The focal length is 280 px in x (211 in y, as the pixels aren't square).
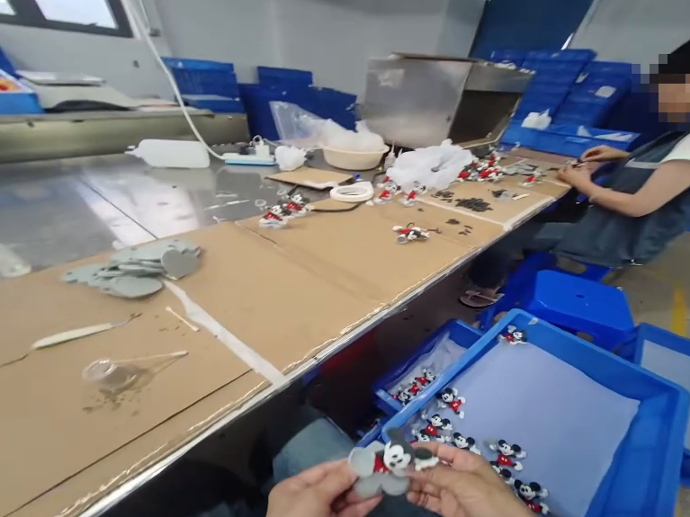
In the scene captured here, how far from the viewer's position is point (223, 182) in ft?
3.407

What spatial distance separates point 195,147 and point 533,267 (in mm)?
1341

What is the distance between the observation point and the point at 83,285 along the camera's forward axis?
42.4 centimetres

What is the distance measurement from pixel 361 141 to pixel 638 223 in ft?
3.157

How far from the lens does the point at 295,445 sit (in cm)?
39.1

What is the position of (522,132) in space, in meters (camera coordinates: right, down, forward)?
(0.936, -0.860, 1.546)

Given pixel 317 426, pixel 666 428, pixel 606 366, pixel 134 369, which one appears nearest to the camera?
pixel 134 369

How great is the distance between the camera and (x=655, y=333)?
1000 millimetres

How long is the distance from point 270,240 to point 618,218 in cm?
113.6

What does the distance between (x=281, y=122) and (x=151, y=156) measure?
0.429 meters

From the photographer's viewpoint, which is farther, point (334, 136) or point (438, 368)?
point (334, 136)

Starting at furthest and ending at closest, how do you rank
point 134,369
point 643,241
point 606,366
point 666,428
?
point 643,241, point 606,366, point 666,428, point 134,369

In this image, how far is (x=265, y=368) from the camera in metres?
0.306

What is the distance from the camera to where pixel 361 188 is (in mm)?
803

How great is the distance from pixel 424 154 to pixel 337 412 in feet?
3.782

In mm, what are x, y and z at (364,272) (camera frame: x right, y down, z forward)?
(35, 35, 487)

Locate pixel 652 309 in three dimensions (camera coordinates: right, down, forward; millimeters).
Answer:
(1783, 396, 1526)

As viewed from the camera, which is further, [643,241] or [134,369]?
[643,241]

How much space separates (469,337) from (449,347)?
0.079m

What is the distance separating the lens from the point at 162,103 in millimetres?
1213

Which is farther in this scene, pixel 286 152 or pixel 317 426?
pixel 286 152

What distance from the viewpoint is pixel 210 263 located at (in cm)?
48.0

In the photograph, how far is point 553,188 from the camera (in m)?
0.968
